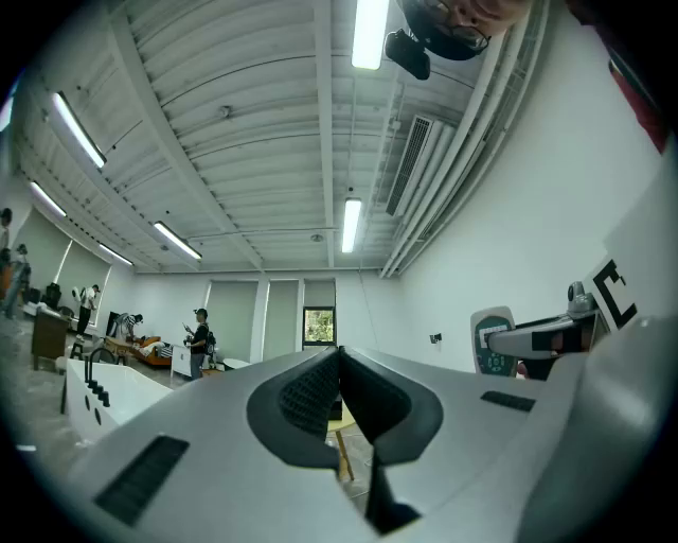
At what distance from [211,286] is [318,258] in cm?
335.9

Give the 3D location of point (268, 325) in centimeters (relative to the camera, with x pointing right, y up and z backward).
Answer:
(-178.9, -137.2, -376.2)

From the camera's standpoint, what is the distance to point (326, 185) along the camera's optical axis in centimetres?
187.9

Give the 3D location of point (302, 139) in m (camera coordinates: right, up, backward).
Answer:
(-0.410, 1.473, -1.474)

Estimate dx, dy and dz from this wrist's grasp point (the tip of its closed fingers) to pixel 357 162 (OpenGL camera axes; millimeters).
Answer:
(223, 1414, -1673)

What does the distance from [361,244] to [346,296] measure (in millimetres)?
1372

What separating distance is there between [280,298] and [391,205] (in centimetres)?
338.4

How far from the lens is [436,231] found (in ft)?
8.081

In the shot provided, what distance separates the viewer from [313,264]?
13.290 ft

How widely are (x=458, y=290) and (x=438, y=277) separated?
52.1 cm

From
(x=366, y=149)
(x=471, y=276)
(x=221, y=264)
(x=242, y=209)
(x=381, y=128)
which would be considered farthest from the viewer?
(x=221, y=264)

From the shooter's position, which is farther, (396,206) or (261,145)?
(396,206)

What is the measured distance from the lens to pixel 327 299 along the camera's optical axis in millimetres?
4074

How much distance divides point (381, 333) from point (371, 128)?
3.880 meters

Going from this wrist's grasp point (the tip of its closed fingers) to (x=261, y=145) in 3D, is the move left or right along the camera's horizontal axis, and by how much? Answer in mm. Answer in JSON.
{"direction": "left", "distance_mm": 911}

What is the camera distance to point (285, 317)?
12.634 feet

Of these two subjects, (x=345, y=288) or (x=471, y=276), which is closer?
(x=471, y=276)

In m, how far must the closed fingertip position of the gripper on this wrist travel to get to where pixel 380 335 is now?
3.981

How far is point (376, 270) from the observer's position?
4255 millimetres

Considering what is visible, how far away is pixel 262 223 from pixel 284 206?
634mm

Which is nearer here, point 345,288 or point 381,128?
point 381,128

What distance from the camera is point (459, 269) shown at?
6.969 ft

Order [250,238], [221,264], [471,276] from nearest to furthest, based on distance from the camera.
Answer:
1. [471,276]
2. [250,238]
3. [221,264]

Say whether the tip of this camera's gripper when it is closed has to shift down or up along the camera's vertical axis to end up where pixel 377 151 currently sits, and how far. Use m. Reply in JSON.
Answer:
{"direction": "up", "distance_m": 1.491}

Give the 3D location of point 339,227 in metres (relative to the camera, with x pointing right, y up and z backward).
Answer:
(0.007, 0.755, -2.716)

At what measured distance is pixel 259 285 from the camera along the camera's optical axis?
4.029 m

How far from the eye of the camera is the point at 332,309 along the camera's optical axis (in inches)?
157.53
